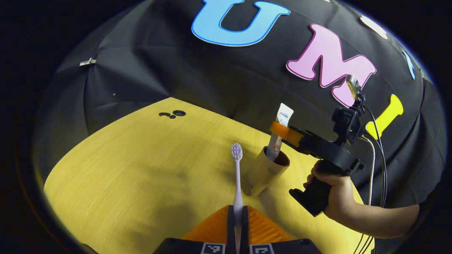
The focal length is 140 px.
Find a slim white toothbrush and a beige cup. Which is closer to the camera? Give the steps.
Slim white toothbrush: pixel (237, 149), depth ≈ 17.1 cm
Beige cup: pixel (266, 170), depth ≈ 27.9 cm
Depths: 17.1 < 27.9
Closer to the camera: slim white toothbrush
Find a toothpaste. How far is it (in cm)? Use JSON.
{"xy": [271, 154], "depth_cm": 27.9}
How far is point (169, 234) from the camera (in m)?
0.16
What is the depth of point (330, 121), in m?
0.51
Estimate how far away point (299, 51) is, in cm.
33.9
